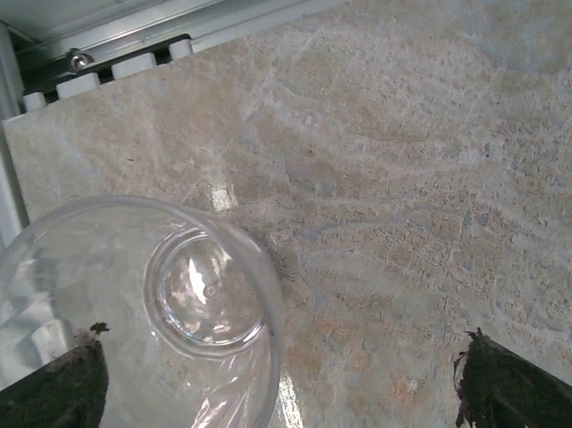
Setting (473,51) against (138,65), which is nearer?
(473,51)

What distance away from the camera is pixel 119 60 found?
18.6 cm

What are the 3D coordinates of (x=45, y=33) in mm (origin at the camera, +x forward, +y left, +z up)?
(205, 126, 95)

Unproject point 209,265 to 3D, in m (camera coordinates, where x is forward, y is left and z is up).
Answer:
(0.165, 0.032, -0.022)

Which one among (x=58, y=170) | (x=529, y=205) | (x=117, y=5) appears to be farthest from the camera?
(x=117, y=5)

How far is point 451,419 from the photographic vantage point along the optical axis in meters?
0.156

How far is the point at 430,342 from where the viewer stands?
0.514 ft

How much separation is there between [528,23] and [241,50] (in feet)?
0.366

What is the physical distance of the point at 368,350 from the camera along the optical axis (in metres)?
0.159

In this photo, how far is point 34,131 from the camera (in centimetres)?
17.4

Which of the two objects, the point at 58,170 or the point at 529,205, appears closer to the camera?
the point at 529,205

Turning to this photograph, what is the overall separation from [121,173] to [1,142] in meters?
0.060

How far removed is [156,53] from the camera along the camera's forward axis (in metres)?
0.186

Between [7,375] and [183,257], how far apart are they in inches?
3.52

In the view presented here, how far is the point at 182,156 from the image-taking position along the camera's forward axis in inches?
6.55

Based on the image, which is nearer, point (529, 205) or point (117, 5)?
point (529, 205)

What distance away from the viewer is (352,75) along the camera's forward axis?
0.521 ft

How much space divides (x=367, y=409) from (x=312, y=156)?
0.106 metres

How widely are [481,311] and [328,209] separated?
0.237 feet

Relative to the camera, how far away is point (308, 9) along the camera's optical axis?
17.3 cm

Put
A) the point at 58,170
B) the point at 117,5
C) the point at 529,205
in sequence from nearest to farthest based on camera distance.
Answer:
the point at 529,205, the point at 58,170, the point at 117,5

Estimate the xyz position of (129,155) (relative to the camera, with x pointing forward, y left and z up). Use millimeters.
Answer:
(169, 67, 25)

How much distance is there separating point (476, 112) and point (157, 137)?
0.130 m
